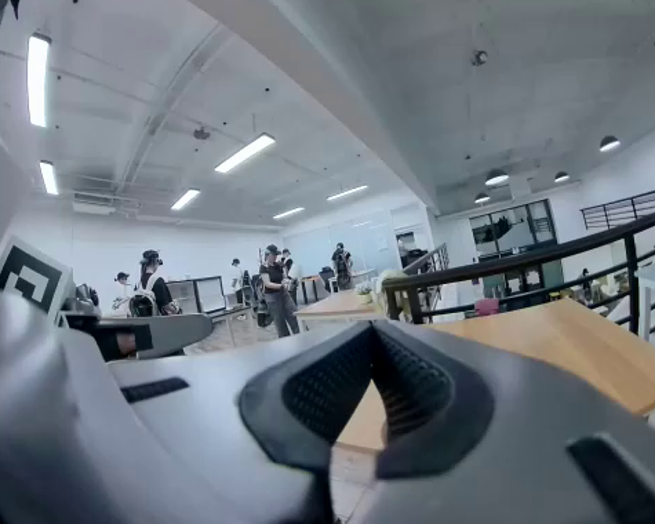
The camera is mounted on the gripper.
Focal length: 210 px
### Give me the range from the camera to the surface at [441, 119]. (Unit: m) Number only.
2.76

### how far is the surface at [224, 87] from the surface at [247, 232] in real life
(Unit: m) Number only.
4.73

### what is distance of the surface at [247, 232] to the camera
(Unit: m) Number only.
6.60

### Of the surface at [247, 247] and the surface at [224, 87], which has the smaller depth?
surface at [224, 87]

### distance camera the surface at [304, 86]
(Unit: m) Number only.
0.91

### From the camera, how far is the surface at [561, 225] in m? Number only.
3.57

